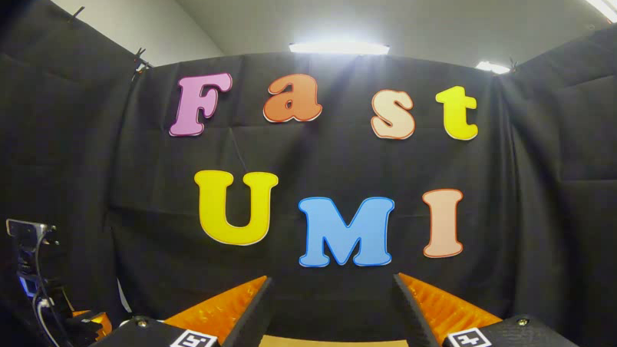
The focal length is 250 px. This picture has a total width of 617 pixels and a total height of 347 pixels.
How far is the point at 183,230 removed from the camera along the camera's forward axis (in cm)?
82.6

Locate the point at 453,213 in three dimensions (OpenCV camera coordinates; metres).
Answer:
(0.540, 0.170, 0.802)

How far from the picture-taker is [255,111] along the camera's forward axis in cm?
89.8

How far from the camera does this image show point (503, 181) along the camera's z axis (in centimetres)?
76.5

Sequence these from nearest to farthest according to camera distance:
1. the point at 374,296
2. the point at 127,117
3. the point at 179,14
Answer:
the point at 374,296 < the point at 127,117 < the point at 179,14

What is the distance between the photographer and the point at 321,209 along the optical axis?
842mm

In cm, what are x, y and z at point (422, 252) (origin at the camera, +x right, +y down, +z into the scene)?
(41.4, 33.4, 79.5)

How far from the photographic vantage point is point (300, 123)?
88.5cm

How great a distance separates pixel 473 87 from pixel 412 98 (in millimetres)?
339

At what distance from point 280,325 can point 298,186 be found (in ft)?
2.075

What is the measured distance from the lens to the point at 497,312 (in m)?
0.601

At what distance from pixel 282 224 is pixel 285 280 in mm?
237

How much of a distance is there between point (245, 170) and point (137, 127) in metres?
0.589

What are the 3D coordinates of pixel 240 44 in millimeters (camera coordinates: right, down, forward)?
(-877, -1788, 2583)

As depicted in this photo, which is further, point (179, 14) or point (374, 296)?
point (179, 14)

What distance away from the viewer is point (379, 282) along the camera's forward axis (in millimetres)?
793

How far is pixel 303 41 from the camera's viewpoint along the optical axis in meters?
2.539

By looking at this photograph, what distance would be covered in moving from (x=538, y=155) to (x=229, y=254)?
1.219 m

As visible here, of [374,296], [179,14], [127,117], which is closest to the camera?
[374,296]

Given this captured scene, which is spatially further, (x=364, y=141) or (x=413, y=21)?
(x=413, y=21)

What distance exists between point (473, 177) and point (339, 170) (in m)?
0.540

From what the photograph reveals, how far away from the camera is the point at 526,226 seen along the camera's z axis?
1.994 feet
